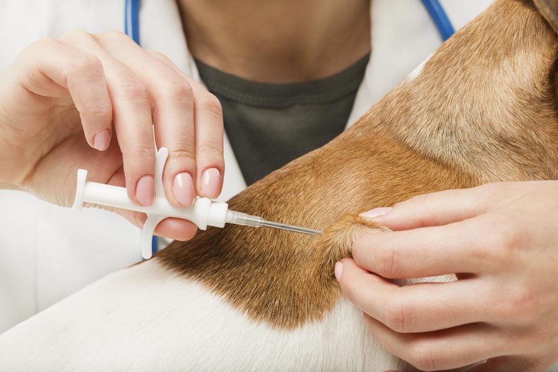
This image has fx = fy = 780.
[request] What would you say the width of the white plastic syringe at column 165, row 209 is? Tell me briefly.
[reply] I'd say 2.0 inches.
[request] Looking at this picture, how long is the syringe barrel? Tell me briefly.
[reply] Roughly 2.7 inches.
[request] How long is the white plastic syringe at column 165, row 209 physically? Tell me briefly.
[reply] 4.6 inches end to end.
